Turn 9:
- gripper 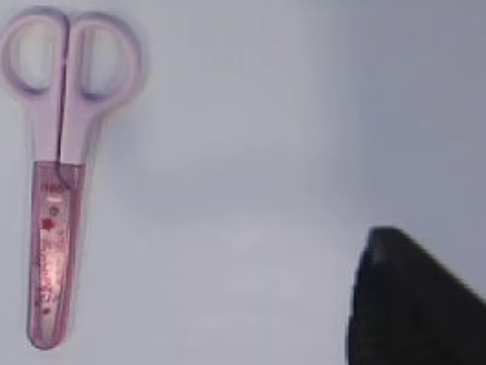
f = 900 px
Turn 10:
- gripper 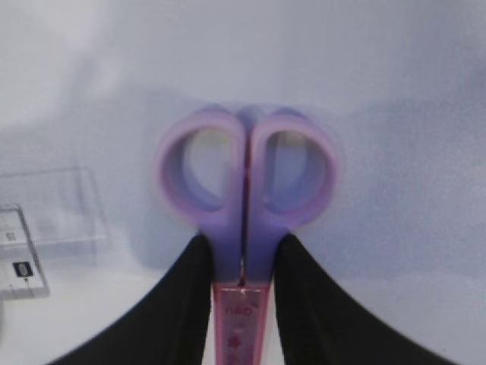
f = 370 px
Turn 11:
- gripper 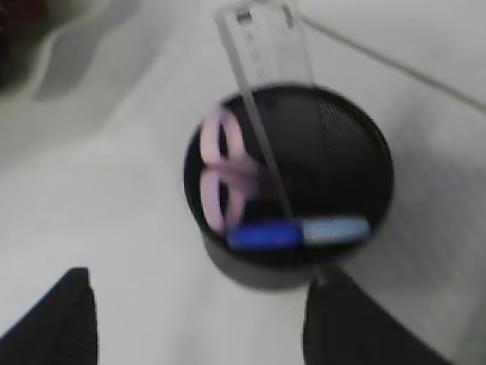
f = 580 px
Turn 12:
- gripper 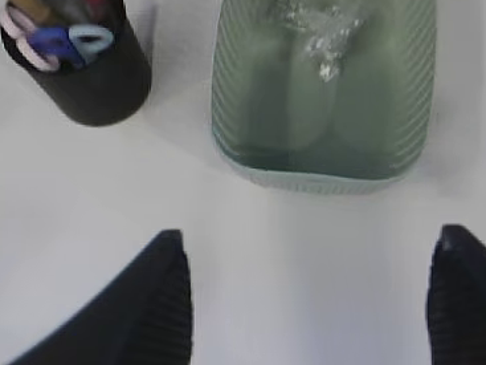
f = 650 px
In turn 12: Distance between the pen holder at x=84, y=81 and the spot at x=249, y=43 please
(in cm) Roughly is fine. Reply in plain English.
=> My estimate is 14 centimeters.
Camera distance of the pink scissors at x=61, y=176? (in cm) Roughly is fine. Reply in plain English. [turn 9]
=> Maybe 32 centimeters.
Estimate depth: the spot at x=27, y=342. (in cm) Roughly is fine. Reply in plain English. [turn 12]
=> The depth is 50 centimeters.
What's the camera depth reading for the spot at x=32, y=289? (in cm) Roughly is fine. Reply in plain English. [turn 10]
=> 11 centimeters from the camera.
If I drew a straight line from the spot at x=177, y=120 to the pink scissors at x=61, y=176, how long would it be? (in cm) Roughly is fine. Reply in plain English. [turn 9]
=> roughly 5 centimeters
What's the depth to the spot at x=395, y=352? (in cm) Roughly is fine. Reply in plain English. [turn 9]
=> Around 11 centimeters.
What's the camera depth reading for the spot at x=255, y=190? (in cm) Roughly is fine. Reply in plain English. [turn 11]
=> Around 24 centimeters.
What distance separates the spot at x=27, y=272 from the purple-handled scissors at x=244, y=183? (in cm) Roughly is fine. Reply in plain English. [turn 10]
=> Roughly 7 centimeters.
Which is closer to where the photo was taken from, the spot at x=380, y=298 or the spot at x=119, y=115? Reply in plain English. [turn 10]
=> The spot at x=119, y=115 sits closer.
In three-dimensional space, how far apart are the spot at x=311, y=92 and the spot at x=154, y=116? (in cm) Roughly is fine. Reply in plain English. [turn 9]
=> My estimate is 6 centimeters.
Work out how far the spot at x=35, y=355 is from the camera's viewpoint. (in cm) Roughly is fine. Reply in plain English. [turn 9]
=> Looks like 34 centimeters.
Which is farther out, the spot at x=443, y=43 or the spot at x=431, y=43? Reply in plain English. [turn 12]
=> The more distant is the spot at x=443, y=43.
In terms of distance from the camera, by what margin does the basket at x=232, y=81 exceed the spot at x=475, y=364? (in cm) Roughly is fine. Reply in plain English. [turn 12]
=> Looks like 39 centimeters.
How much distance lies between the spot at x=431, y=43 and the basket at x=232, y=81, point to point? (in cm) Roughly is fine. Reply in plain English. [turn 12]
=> roughly 15 centimeters
